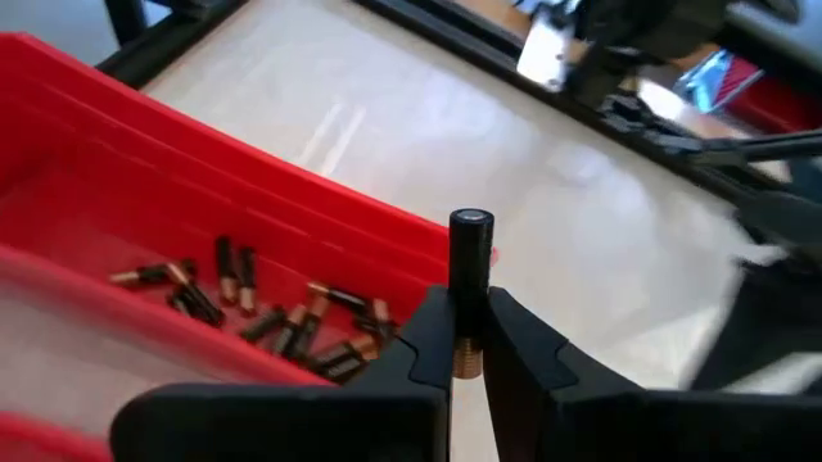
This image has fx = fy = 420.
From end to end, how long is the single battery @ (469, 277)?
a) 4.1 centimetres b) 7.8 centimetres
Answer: a
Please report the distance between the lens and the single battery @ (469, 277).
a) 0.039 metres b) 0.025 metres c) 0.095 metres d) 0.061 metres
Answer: c
